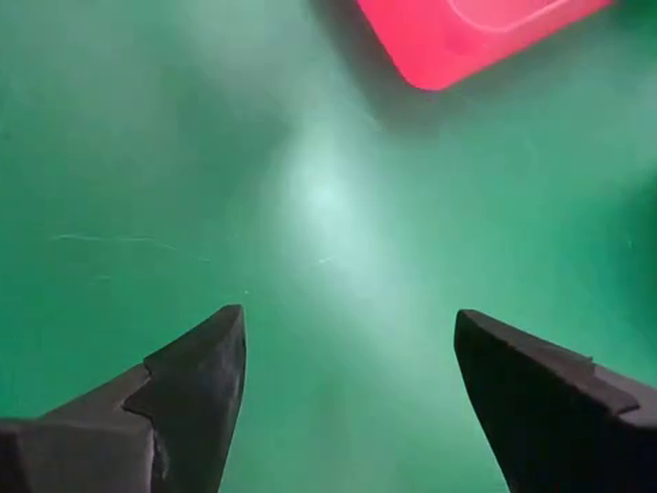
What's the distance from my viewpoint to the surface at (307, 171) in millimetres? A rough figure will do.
218 millimetres.

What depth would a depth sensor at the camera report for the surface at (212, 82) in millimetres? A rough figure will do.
214 millimetres.

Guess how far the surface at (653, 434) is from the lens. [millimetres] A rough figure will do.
55 millimetres.

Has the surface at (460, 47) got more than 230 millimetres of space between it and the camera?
No.

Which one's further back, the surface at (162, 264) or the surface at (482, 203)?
The surface at (482, 203).

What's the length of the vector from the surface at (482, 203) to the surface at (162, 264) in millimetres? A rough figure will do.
160 millimetres.

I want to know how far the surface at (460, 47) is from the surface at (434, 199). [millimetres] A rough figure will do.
73 millimetres.

